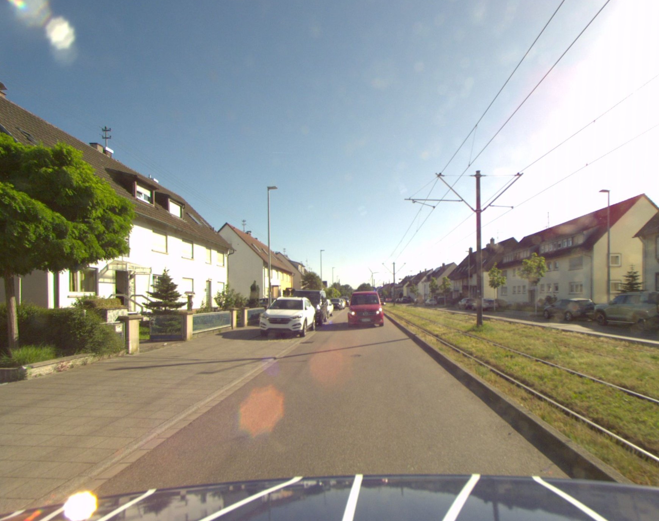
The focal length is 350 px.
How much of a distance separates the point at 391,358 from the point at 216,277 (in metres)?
23.2

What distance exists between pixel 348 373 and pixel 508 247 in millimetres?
63877

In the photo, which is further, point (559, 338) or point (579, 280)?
point (579, 280)

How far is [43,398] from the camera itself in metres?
5.92

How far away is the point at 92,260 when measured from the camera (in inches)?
296

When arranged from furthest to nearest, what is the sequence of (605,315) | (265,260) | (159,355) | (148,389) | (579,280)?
1. (265,260)
2. (579,280)
3. (605,315)
4. (159,355)
5. (148,389)

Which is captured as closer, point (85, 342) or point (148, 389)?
point (148, 389)

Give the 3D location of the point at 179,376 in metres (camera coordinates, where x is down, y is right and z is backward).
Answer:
(2.55, -3.22, -7.55)

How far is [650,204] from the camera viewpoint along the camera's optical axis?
32194mm

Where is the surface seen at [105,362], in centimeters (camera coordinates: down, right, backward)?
(248, -530, -852)

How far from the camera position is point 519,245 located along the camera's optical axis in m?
54.1

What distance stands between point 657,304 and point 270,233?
813 inches

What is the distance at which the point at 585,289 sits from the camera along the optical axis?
33304mm

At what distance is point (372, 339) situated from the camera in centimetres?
1295

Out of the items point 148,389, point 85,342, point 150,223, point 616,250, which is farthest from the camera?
point 616,250

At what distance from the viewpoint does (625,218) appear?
32274 mm

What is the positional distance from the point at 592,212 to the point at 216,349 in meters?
45.9

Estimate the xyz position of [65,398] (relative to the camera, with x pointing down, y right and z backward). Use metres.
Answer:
(2.31, -4.33, -5.88)

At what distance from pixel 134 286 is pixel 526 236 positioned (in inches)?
2213

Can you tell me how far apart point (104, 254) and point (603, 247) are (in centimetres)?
4004

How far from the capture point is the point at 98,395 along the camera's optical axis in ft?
20.0

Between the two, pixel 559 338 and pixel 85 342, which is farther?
pixel 559 338

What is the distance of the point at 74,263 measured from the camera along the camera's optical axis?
7.00 m
